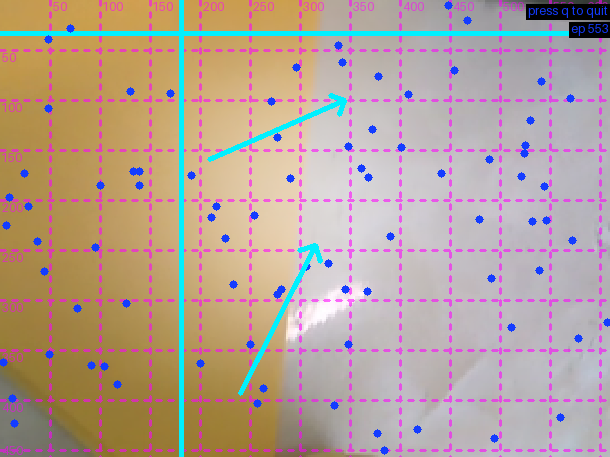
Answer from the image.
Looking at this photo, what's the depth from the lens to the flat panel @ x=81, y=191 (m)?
About 0.072 m.

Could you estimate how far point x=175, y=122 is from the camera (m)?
About 0.077 m.

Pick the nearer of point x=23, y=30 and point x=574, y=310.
Point x=23, y=30.

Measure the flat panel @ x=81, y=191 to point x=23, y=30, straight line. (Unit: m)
About 0.018 m.

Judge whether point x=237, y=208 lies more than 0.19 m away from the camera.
No.

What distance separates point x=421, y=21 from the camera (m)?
About 0.094 m.

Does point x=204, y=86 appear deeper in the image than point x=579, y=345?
No.

